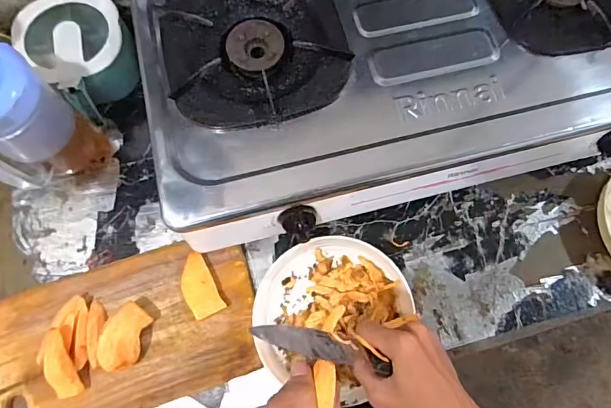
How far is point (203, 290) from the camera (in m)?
0.520
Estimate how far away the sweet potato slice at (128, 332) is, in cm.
49.7
